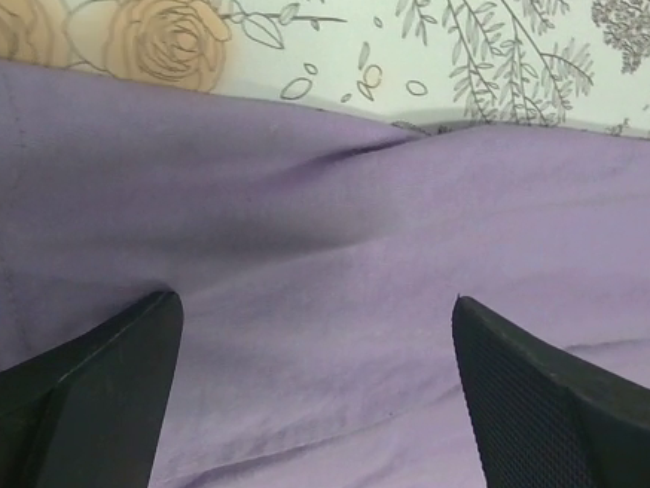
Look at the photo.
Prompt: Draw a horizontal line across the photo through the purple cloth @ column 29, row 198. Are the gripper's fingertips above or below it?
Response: below

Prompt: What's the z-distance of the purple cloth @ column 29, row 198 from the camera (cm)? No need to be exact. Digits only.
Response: 12

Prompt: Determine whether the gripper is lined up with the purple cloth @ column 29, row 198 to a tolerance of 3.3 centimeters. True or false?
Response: false

